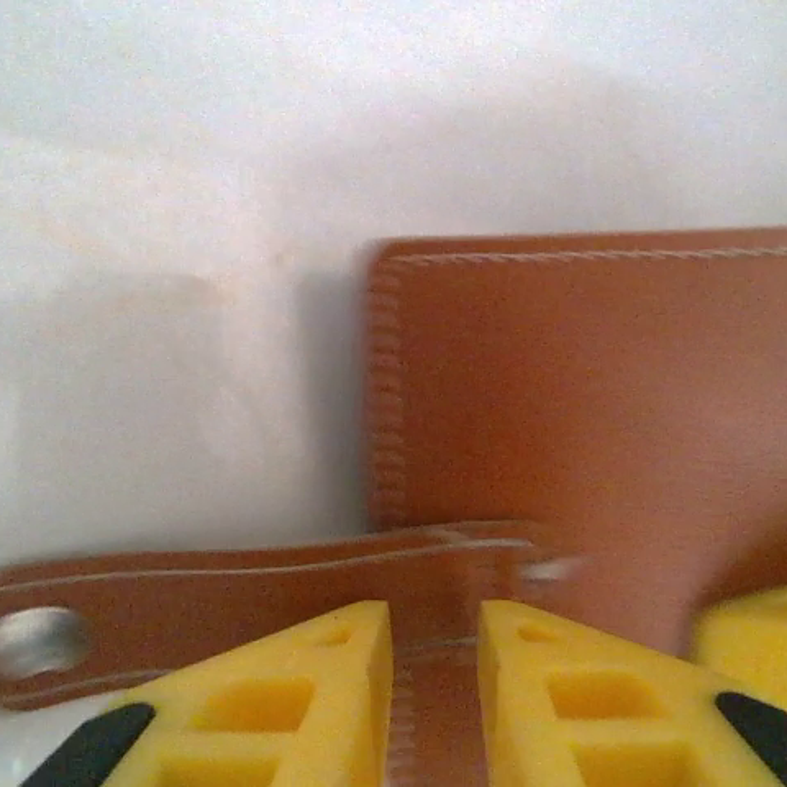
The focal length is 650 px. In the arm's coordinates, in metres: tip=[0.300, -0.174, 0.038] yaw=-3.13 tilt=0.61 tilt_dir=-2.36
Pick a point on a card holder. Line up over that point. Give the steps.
Card holder: pixel (636, 410)
Where the gripper would land: (434, 632)
Gap right in the image ≈ 0.024 m
Gap up in the image ≈ 0.033 m
Image right, in the arm's axes = (cos(yaw), sin(yaw)) = (cos(-3.13), sin(-3.13)) = (-1.000, -0.012)
Image up, in the arm's axes = (-sin(yaw), cos(yaw)) = (0.012, -1.000)
Move = gap right · image right + gap up · image up = 0.024 · (-1.000, -0.012) + 0.033 · (0.012, -1.000) = (-0.024, -0.033) m
Goal = tip + move = (0.300, -0.174) + (-0.024, -0.033) = (0.276, -0.207) m
Length of the move = √((-0.024)² + (-0.033)²) = 0.041 m
Already lined up (within 0.02 m)? 0.041 ≥ 0.02, so no
